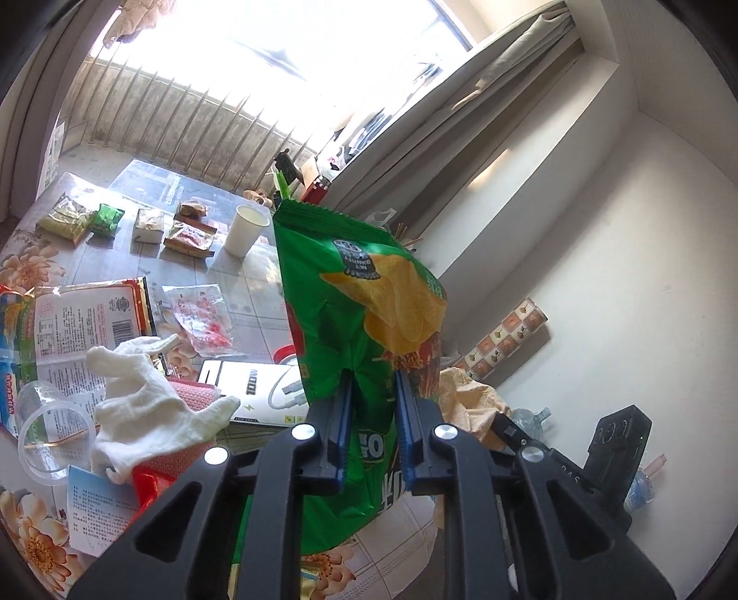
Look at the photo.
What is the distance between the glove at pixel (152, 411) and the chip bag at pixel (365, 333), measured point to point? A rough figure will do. 0.2 meters.
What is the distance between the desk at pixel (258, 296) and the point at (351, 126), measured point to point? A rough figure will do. 1.6 meters.
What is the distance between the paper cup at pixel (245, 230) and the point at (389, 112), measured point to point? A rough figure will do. 1.5 meters.
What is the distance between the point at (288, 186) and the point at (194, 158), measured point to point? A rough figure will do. 0.9 meters.
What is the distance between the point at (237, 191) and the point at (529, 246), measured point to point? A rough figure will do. 2.1 meters.
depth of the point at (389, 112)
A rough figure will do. 1.4 meters.
